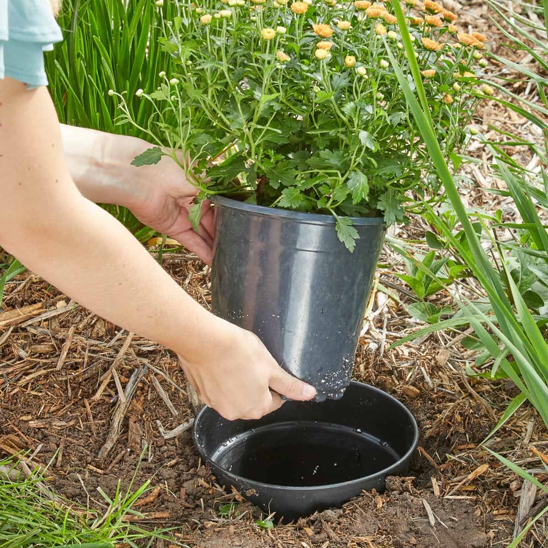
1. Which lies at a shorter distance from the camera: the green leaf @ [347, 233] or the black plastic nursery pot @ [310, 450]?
Pretty sure it's the green leaf.
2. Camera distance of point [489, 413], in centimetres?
About 123.1 cm.
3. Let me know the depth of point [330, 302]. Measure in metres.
Roughly 1.048 m.
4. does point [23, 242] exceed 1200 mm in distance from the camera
No
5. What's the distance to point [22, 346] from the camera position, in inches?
Depth: 51.5 in.
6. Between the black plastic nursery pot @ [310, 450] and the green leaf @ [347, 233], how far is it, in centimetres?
It comes to 39.0 cm.
